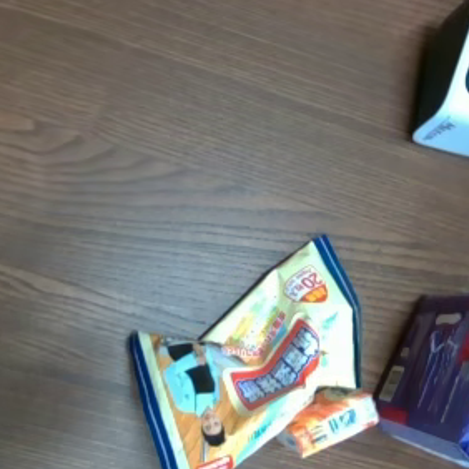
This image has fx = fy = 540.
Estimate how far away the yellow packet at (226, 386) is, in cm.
45.2
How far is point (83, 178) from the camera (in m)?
0.454
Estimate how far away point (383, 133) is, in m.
0.502
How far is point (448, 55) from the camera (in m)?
0.465
